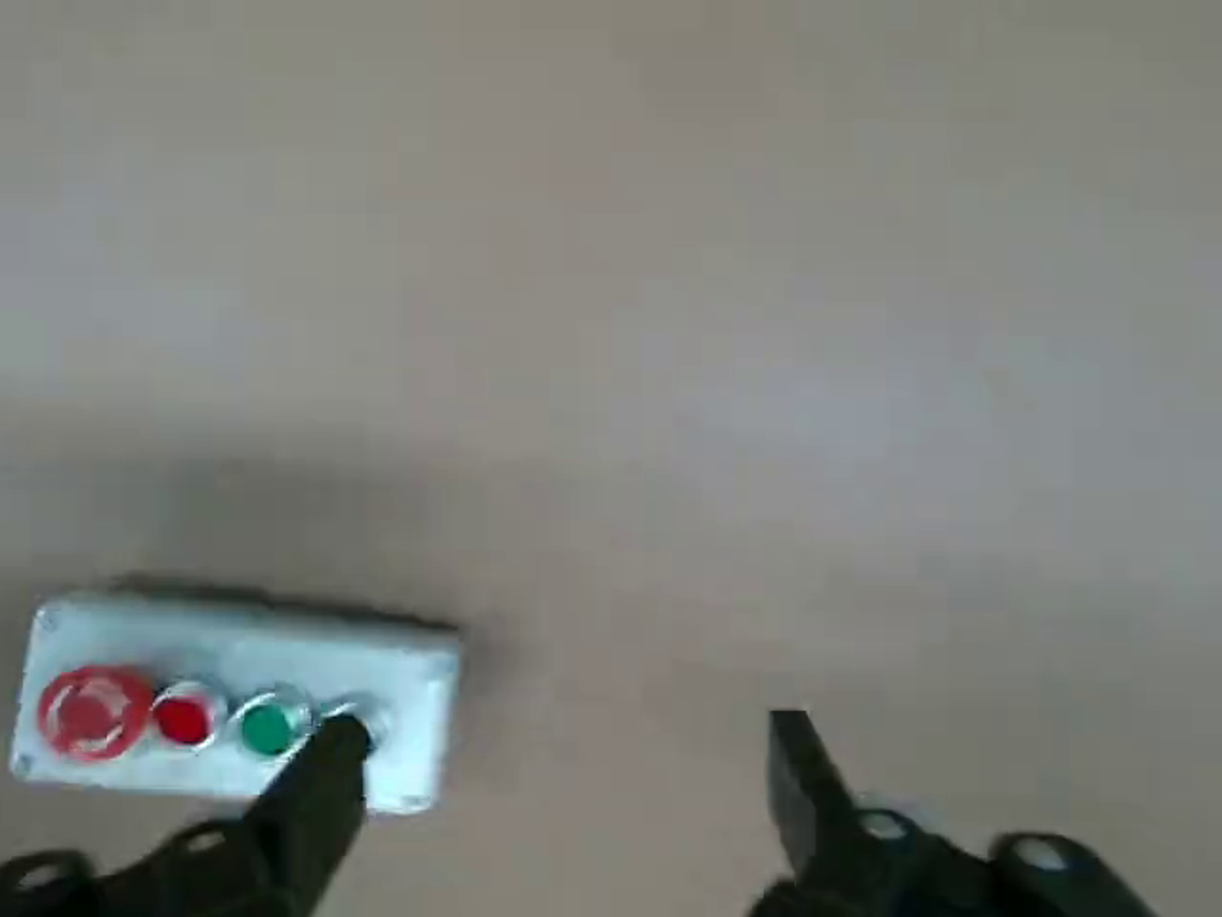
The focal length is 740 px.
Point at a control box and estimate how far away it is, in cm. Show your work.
Pixel: (149, 692)
Edge pixels: (23, 681), (449, 718)
Apparent size = sqrt((449 - 23)^2 + (718 - 681)^2) = 428 px
Physical size: about 17.3 cm
Distance from the camera = focal length * physical size / apparent size = 740 * 17.3 / 428 = 29.9 cm
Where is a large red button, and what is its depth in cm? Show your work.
Pixel: (96, 707)
Edge pixels: (96, 665), (96, 761)
Apparent size = 761 - 665 = 96 px
Physical size: about 3.6 cm
Distance from the camera = focal length * physical size / apparent size = 740 * 3.6 / 96 = 27.8 cm
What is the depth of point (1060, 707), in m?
0.429
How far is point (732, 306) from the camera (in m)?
0.400
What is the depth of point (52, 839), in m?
0.365
